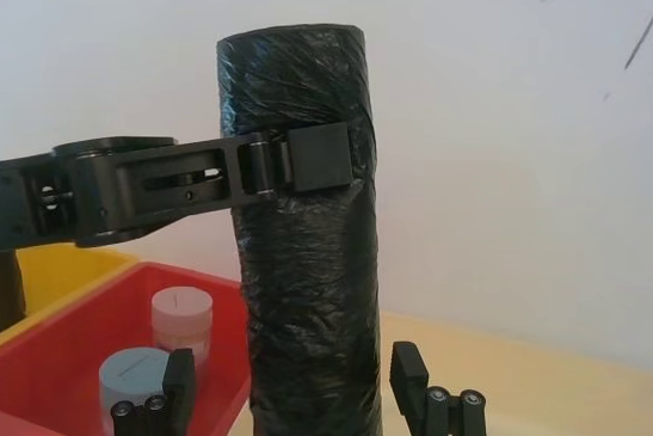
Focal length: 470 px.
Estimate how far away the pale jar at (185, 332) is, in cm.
37.1
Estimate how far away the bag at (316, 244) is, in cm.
13.9
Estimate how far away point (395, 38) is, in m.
0.39
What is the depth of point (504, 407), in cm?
39.9
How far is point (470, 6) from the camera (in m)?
0.36
